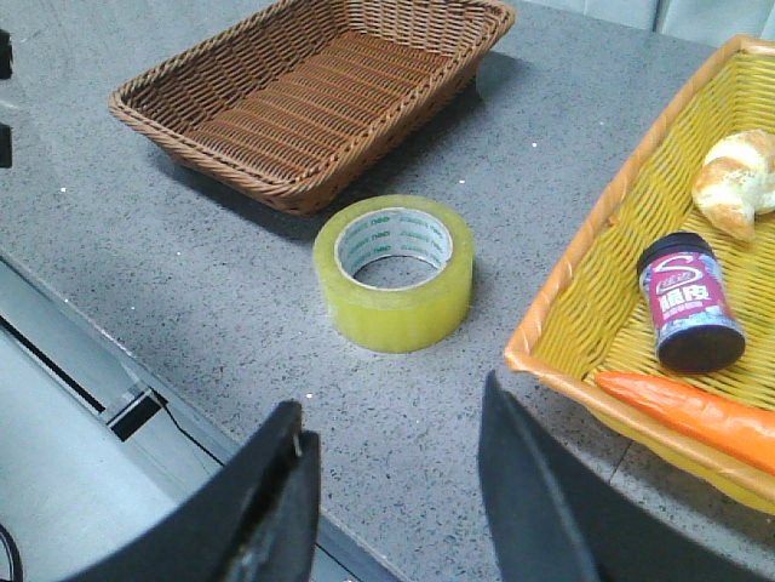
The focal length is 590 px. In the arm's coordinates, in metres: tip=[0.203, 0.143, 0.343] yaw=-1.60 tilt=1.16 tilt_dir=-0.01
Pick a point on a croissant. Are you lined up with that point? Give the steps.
Croissant: at (733, 190)
Spot straight below the gripper: below the image
Gap right in the image ≈ 0.232 m
Gap up in the image ≈ 0.283 m
Image right, in the arm's axes = (cos(yaw), sin(yaw)) = (cos(-1.60), sin(-1.60)) = (-0.029, -1.000)
Image up, in the arm's axes = (-sin(yaw), cos(yaw)) = (1.000, -0.029)
Move = gap right * image right + gap up * image up = 0.232 * (-0.029, -1.000) + 0.283 * (1.000, -0.029) = (0.276, -0.240) m
Target = tip + move = (0.203, 0.143) + (0.276, -0.240) = (0.479, -0.097) m
Length of the move = sqrt(0.276^2 + (-0.240)^2) = 0.366 m
Lined up (within 0.02 m)? 0.366 >= 0.02, so no
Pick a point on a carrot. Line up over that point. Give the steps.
Carrot: at (728, 424)
Spot straight below the gripper: below the image
Gap right in the image ≈ 0.163 m
Gap up in the image ≈ 0.109 m
Image right, in the arm's axes = (cos(yaw), sin(yaw)) = (cos(-1.60), sin(-1.60)) = (-0.029, -1.000)
Image up, in the arm's axes = (-sin(yaw), cos(yaw)) = (1.000, -0.029)
Move = gap right * image right + gap up * image up = 0.163 * (-0.029, -1.000) + 0.109 * (1.000, -0.029) = (0.104, -0.166) m
Target = tip + move = (0.203, 0.143) + (0.104, -0.166) = (0.307, -0.023) m
Length of the move = sqrt(0.104^2 + (-0.166)^2) = 0.196 m
Already lined up (within 0.02 m)? 0.196 >= 0.02, so no
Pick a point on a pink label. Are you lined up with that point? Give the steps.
Pink label: at (682, 281)
Spot straight below the gripper: below the image
Gap right in the image ≈ 0.165 m
Gap up in the image ≈ 0.195 m
Image right, in the arm's axes = (cos(yaw), sin(yaw)) = (cos(-1.60), sin(-1.60)) = (-0.029, -1.000)
Image up, in the arm's axes = (-sin(yaw), cos(yaw)) = (1.000, -0.029)
Move = gap right * image right + gap up * image up = 0.165 * (-0.029, -1.000) + 0.195 * (1.000, -0.029) = (0.190, -0.171) m
Target = tip + move = (0.203, 0.143) + (0.190, -0.171) = (0.393, -0.028) m
Length of the move = sqrt(0.190^2 + (-0.171)^2) = 0.256 m
Lined up (within 0.02 m)? 0.256 >= 0.02, so no
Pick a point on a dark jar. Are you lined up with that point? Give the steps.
Dark jar: at (700, 338)
Spot straight below the gripper: below the image
Gap right in the image ≈ 0.164 m
Gap up in the image ≈ 0.158 m
Image right, in the arm's axes = (cos(yaw), sin(yaw)) = (cos(-1.60), sin(-1.60)) = (-0.029, -1.000)
Image up, in the arm's axes = (-sin(yaw), cos(yaw)) = (1.000, -0.029)
Move = gap right * image right + gap up * image up = 0.164 * (-0.029, -1.000) + 0.158 * (1.000, -0.029) = (0.153, -0.169) m
Target = tip + move = (0.203, 0.143) + (0.153, -0.169) = (0.356, -0.026) m
Length of the move = sqrt(0.153^2 + (-0.169)^2) = 0.228 m
Lined up (within 0.02 m)? 0.228 >= 0.02, so no
